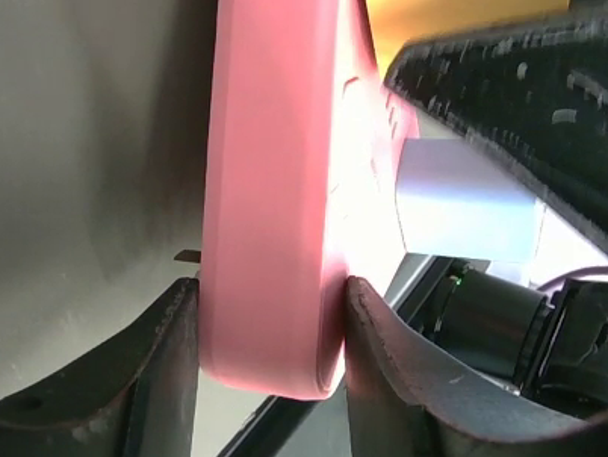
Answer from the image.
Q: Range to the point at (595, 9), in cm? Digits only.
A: 11.1
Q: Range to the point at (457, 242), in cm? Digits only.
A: 19.7
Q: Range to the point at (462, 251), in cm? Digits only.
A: 19.9
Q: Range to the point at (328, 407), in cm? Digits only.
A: 31.0
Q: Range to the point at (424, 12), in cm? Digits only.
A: 13.1
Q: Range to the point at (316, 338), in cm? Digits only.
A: 13.0
